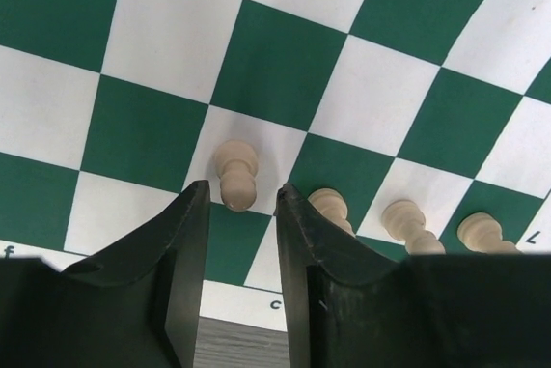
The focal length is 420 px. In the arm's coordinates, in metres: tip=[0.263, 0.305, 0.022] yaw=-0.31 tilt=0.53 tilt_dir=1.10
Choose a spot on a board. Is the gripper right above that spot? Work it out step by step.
Board: at (417, 43)
Where the gripper would land: (240, 191)
Offset right in the picture ≈ 0.063 m
Offset up in the picture ≈ 0.050 m
Picture right, in the arm's axes = (cos(yaw), sin(yaw)) = (cos(-0.31), sin(-0.31)) = (0.952, -0.305)
Picture up, in the arm's axes = (-sin(yaw), cos(yaw)) = (0.305, 0.952)
Move = offset right · picture right + offset up · picture up = 0.063 · (0.952, -0.305) + 0.050 · (0.305, 0.952) = (0.075, 0.028) m
Goal = tip + move = (0.263, 0.305) + (0.075, 0.028) = (0.338, 0.333) m
Distance to move = √(0.075² + 0.028²) = 0.080 m
Lined up (within 0.02 m)? 0.080 ≥ 0.02, so no
